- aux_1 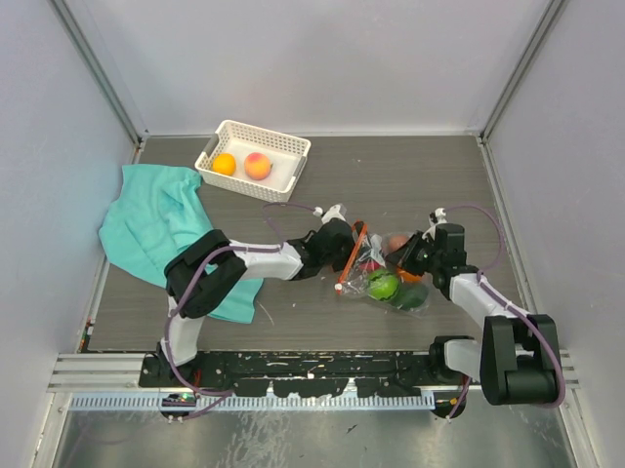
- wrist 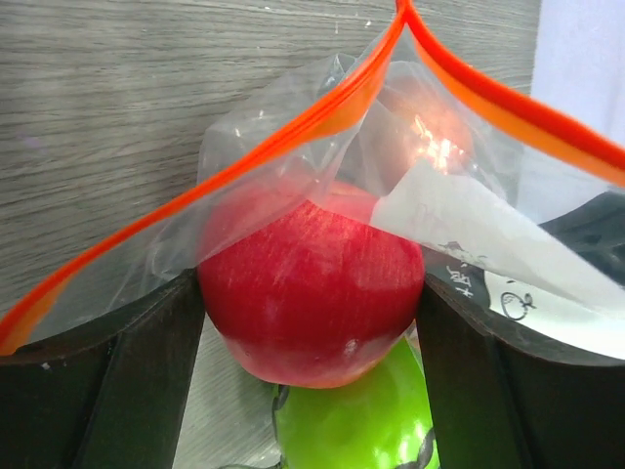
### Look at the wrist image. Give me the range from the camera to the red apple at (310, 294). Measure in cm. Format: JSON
{"answer_cm": 11.2}

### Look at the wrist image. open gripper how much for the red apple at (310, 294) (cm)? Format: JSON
{"answer_cm": 7.0}

